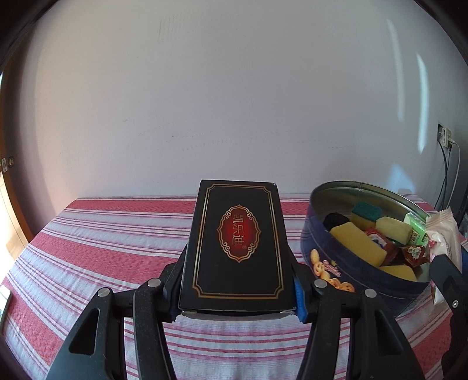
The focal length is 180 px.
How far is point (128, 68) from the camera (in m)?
0.26
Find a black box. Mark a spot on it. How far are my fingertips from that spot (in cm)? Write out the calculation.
Where the fingertips would meet: pixel (235, 248), depth: about 13.1 cm
Black box: pixel (237, 271), depth: about 8.4 cm
Ahead = object depth - fingertip depth = 8.4 - 13.1 = -4.7 cm
Right of the fingertips: about 0.1 cm
Down from the fingertips: about 0.0 cm
Straight-line distance = sqrt(ahead^2 + right^2 + down^2) = sqrt((-4.7)^2 + 0.1^2 + 0.0^2) = 4.7 cm
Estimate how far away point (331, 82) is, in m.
0.28
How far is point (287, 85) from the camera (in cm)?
29.5
